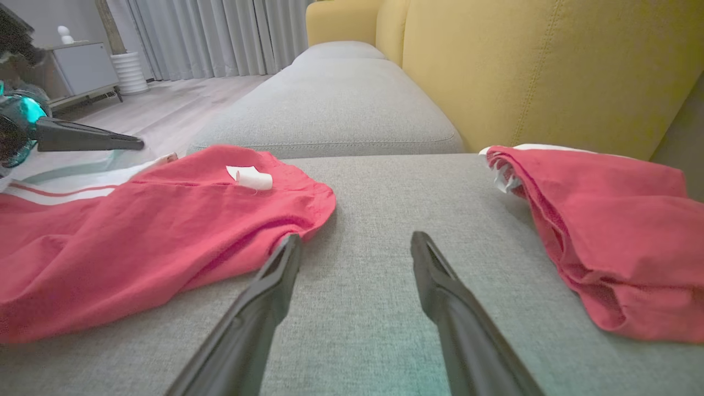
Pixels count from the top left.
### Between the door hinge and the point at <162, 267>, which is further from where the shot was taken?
I can't see the door hinge here.

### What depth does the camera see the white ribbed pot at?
246.0 cm.

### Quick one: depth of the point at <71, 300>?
12.5 cm.

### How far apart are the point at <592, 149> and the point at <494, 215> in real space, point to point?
It comes to 38.9 cm.

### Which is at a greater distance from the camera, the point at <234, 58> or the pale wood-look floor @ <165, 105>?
The point at <234, 58> is farther.

